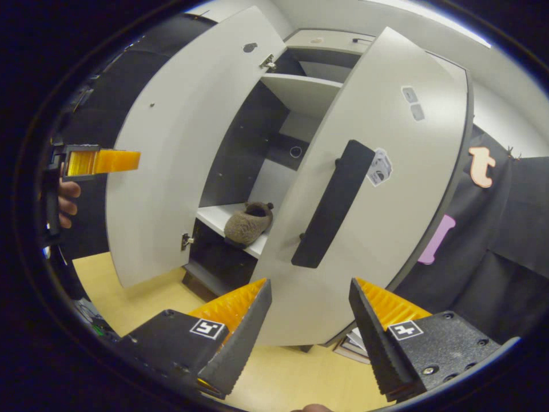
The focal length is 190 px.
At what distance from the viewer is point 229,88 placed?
0.333 m

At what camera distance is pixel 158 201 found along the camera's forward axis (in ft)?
1.124

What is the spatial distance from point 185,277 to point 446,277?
1120 mm

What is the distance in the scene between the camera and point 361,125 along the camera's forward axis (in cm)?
18.3

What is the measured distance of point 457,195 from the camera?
49.8 centimetres

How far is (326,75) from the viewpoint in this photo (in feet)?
1.534

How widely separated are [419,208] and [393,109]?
16.7cm

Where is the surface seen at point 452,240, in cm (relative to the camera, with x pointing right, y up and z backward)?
(77.6, -17.3, -51.4)

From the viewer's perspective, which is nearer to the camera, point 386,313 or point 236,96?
point 386,313

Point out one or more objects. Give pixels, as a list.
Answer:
- yellow wooden floor (130, 297)

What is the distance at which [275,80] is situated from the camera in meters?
0.380

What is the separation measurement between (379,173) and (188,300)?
24.54 inches

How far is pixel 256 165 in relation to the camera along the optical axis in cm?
65.4

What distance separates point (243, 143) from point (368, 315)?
545mm

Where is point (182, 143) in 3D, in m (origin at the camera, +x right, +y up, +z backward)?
(-0.200, 0.146, -0.329)

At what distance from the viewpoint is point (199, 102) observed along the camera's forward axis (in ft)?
0.977

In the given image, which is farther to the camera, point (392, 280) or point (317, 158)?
point (392, 280)

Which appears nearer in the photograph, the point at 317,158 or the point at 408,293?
the point at 317,158
